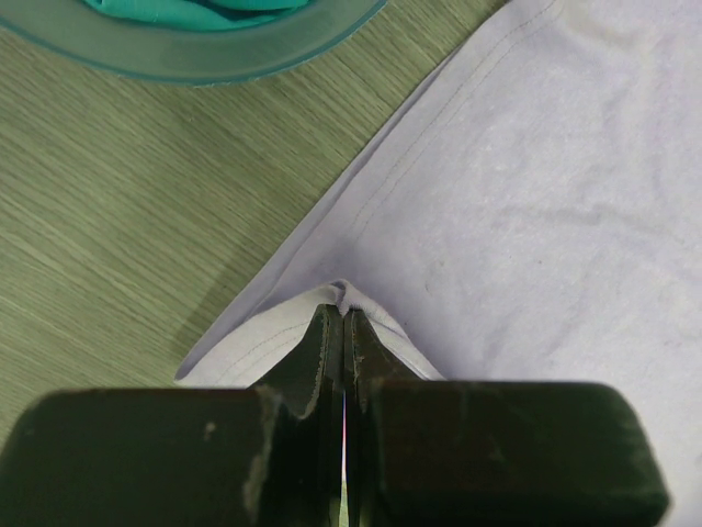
* **lens-to-pixel (658, 301) distance (centimetres):** 26.5
* **pixel (351, 199) depth value (centimetres):** 20.9
* **pixel (24, 304) to pixel (430, 107) straight line (centimetres):** 20.7
* **pixel (637, 198) range from camera (centimetres):** 24.4
* **sensor-to-pixel (430, 107) distance (centimetres):** 20.6
